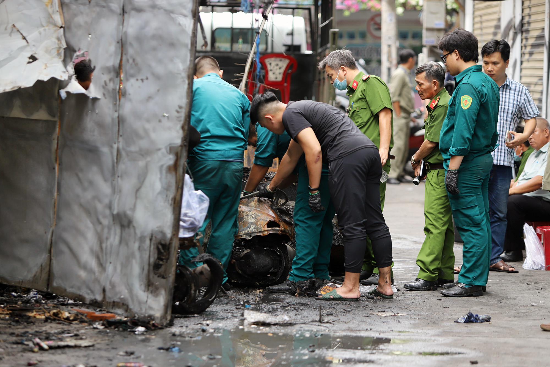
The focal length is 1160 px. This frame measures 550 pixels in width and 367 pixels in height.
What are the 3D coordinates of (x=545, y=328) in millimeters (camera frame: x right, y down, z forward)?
(1778, 955, 7590)

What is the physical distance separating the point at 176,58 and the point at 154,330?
5.53 ft

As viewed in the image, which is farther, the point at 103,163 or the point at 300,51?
the point at 300,51

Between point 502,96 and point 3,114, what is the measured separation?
5.65 metres

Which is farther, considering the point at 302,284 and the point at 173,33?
the point at 302,284

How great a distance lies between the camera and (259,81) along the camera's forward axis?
19.2m

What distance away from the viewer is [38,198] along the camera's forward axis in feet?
25.6

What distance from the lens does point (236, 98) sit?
905 cm

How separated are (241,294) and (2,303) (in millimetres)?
2007

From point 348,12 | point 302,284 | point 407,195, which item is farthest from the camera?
point 348,12

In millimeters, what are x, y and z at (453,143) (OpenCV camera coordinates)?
(1391, -309, 8984)

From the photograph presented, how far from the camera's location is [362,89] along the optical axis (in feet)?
32.7

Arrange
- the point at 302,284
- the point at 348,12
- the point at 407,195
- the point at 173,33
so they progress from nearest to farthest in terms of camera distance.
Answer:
the point at 173,33, the point at 302,284, the point at 407,195, the point at 348,12

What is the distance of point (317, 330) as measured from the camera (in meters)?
7.44

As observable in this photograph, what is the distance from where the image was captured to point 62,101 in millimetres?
7492

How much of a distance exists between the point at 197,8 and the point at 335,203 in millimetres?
2512

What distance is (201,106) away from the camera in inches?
344

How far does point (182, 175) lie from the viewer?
6875mm

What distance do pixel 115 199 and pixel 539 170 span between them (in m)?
6.27

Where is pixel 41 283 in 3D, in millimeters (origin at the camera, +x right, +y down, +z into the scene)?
(-1595, 682, 7879)

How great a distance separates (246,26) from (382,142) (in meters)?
11.3

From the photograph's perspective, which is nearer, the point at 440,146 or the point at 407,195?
the point at 440,146

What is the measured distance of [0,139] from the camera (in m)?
8.03
